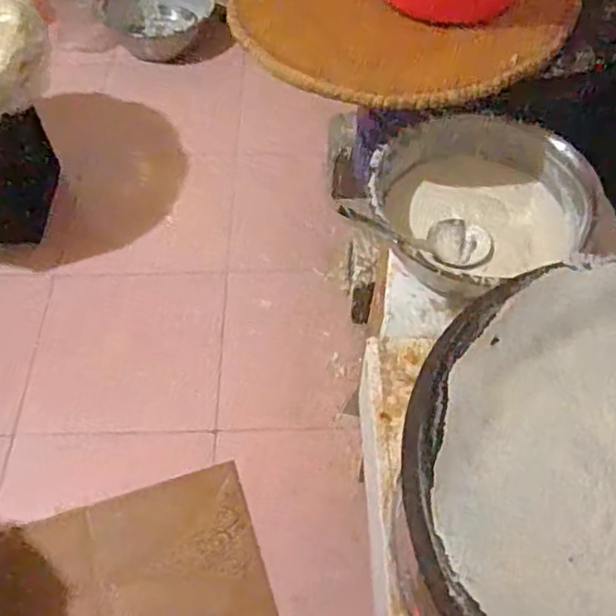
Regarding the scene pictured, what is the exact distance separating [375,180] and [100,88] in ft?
6.344

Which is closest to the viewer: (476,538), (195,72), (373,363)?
(476,538)

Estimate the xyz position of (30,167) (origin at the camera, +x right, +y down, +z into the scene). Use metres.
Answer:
(-0.826, -0.413, 1.887)

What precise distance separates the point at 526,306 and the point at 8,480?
4.621 feet

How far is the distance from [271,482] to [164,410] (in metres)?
0.357

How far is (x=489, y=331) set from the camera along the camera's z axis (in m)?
0.630

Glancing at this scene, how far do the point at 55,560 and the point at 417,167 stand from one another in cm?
117.1

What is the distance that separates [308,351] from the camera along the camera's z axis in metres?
1.689

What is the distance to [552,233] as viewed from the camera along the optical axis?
1069mm

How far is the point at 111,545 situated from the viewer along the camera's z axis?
1404 millimetres

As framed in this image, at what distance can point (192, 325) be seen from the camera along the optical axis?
1.779 m

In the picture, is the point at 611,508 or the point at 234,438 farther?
the point at 234,438

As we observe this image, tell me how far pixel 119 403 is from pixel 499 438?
1.306 metres

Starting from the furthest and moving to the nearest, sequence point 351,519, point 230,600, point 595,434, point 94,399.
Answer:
point 94,399, point 351,519, point 230,600, point 595,434

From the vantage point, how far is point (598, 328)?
0.647m

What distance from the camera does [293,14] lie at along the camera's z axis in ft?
4.250

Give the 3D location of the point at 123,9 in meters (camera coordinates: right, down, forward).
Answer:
(-0.712, -1.151, 2.475)

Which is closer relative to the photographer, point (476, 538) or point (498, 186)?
point (476, 538)

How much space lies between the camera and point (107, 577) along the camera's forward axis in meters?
1.359

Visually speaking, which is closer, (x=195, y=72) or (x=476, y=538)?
(x=476, y=538)

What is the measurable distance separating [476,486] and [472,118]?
79.2 cm

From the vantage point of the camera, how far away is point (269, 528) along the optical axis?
4.957ft

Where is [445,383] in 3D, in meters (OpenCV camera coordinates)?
(0.141, 0.078, 0.618)
